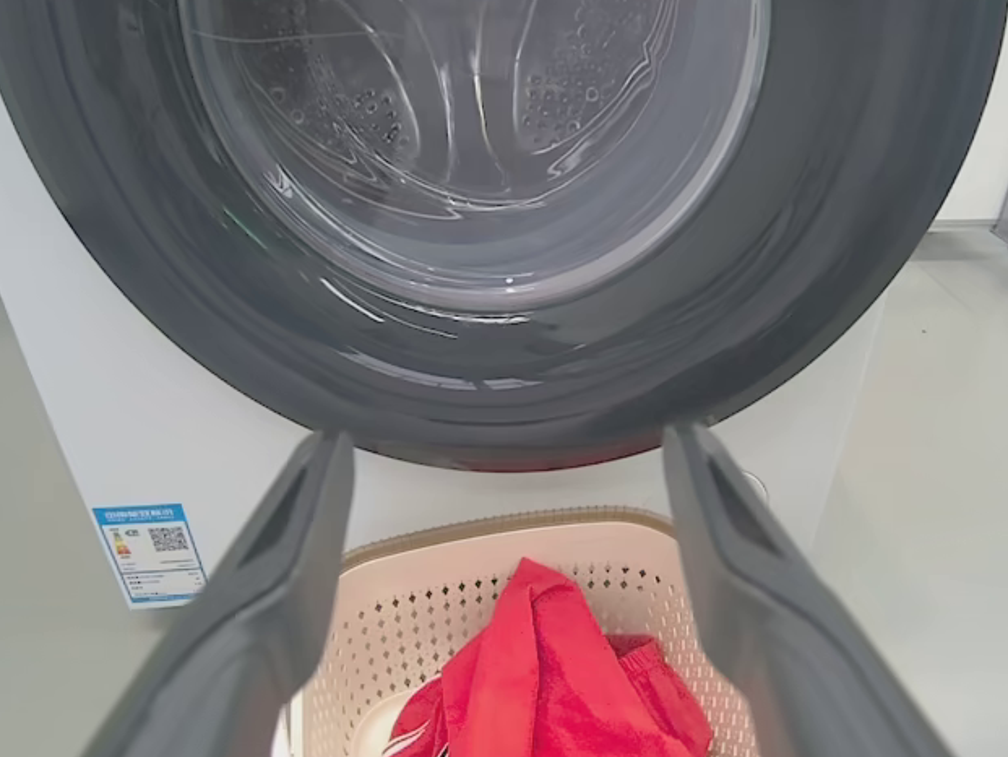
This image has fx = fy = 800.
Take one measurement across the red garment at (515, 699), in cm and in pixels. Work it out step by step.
Physical span ≈ 18.0 cm
Edge pixels: (398, 720), (672, 671)
Span in pixels = √((672 - 398)² + (720 - 671)²) = 278 px
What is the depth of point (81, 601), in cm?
65.2
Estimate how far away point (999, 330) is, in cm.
104.3
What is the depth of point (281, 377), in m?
0.476
